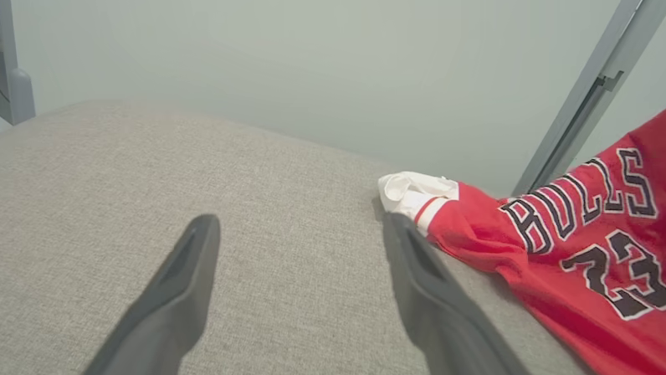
### Please compare point (167, 214) and point (514, 65) and say which is nearer to the camera.
point (167, 214)

### I'm checking: point (494, 223) further than 0.2 m from the camera?
Yes

### Roughly how much farther back than point (446, 372) is point (499, 38)? Report lengths in m. Just the number.
0.583

### So how far away from us is point (35, 184) in this picture? Report lengths in m. Just the number.
0.286

### From this vantage point, how far off is point (107, 83)? Report lengths in m. Just the number.
0.728

### Based on this photo, what's the distance between point (35, 184) and point (514, 65)? Report lengths in m. Just the number.
0.665

